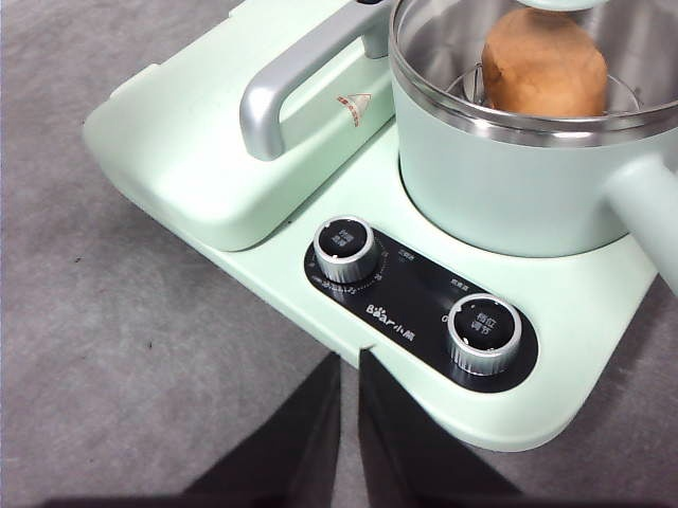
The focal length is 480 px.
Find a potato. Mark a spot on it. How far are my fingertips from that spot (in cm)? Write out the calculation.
Where the fingertips would meet: pixel (351, 367), depth ≈ 12.3 cm
Potato: pixel (545, 62), depth ≈ 21.9 cm
Forward = object depth - fingertip depth = 21.9 - 12.3 = 9.6 cm
Right of the fingertips ≈ 8.9 cm
Down from the fingertips ≈ -11.6 cm
Distance = √(forward² + right² + down²) = √(9.6² + 8.9² + (-11.6)²) = 17.5 cm
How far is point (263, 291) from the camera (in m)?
0.277
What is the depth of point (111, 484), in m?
0.276
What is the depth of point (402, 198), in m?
0.296
